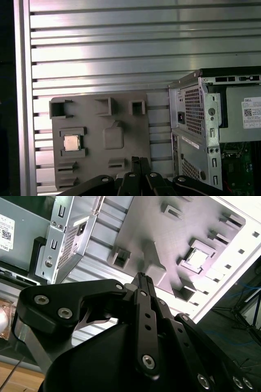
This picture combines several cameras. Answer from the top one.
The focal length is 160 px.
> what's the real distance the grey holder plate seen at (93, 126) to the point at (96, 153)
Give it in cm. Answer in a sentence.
The direct distance between the grey holder plate seen at (93, 126) and the point at (96, 153) works out to 6.1 centimetres.
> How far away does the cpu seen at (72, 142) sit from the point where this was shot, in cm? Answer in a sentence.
Along the camera's viewing axis, the cpu seen at (72, 142) is 35.2 centimetres out.
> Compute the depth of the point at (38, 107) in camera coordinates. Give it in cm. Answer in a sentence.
The camera is separated from the point at (38, 107) by 37.3 centimetres.
